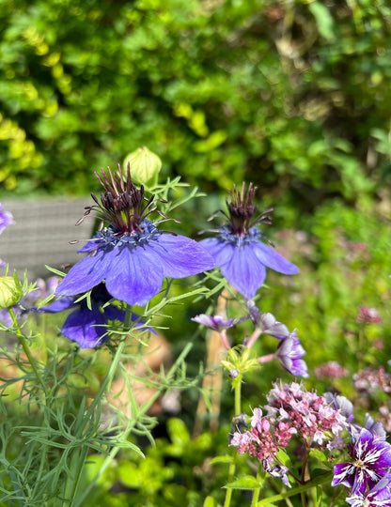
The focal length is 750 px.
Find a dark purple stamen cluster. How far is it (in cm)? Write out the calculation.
Position in the image: (123, 206)
Endpoints: (95, 172), (148, 236)
Size in the image = sqrt((148 - 95)^2 + (236 - 172)^2) = 83 px
Real size ≈ 3.2 cm
Depth = focal length * real size / size in the image = 750 * 3.2 / 83 = 28.9 cm
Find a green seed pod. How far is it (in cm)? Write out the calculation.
Position in the image: (144, 166)
Endpoints: (135, 150), (152, 185)
Size in the image = sqrt((152 - 135)^2 + (185 - 150)^2) = 39 px
Real size ≈ 1.7 cm
Depth = focal length * real size / size in the image = 750 * 1.7 / 39 = 32.7 cm
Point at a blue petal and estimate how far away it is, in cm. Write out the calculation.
Position in the image: (179, 255)
Endpoints: (147, 246), (213, 266)
Size in the image = sqrt((213 - 147)^2 + (266 - 246)^2) = 69 px
Real size ≈ 2.6 cm
Depth = focal length * real size / size in the image = 750 * 2.6 / 69 = 28.3 cm
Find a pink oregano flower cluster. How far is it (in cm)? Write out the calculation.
Position in the image: (289, 425)
Endpoints: (234, 446), (337, 408)
Size in the image = sqrt((337 - 234)^2 + (446 - 408)^2) = 110 px
Real size ≈ 3.9 cm
Depth = focal length * real size / size in the image = 750 * 3.9 / 110 = 26.6 cm
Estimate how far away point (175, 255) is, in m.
0.285
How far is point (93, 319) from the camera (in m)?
0.296
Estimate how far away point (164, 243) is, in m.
0.293
